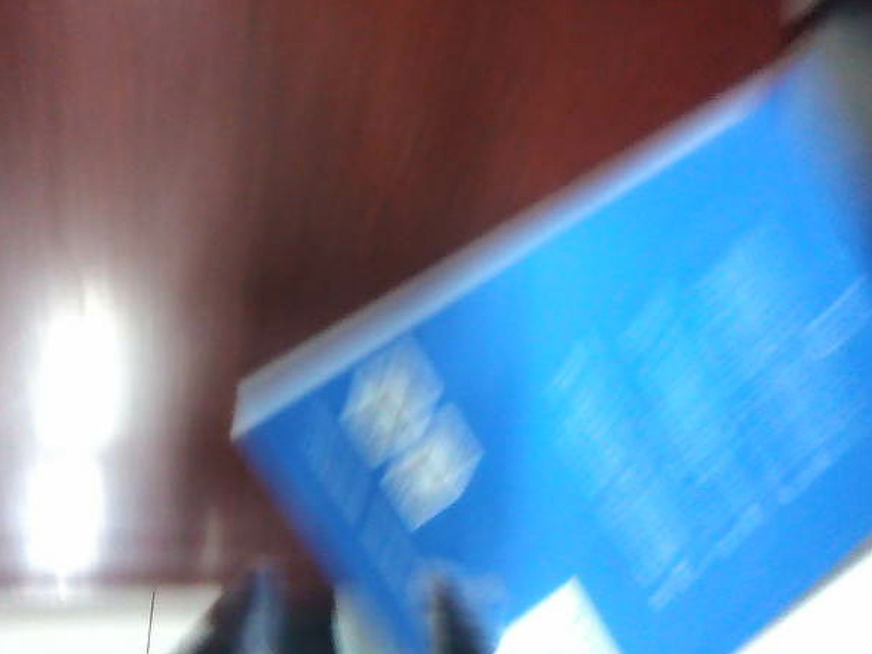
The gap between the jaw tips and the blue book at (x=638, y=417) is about 0.157 m.
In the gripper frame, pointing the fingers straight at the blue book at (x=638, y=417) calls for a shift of 0.084 m to the right and 0.056 m down.
